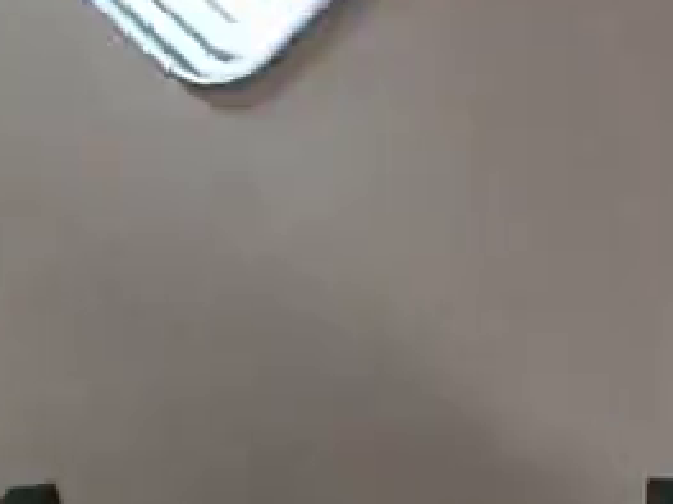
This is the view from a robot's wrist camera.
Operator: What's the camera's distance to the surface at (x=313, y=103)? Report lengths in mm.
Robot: 402
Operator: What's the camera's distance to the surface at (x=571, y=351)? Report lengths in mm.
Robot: 346
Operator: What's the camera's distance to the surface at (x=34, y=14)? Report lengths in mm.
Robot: 455
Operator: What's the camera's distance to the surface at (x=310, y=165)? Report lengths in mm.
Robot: 394
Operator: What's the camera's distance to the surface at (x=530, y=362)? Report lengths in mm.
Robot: 349
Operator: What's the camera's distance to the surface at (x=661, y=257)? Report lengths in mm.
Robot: 345
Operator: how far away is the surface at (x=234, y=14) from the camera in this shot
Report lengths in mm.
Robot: 420
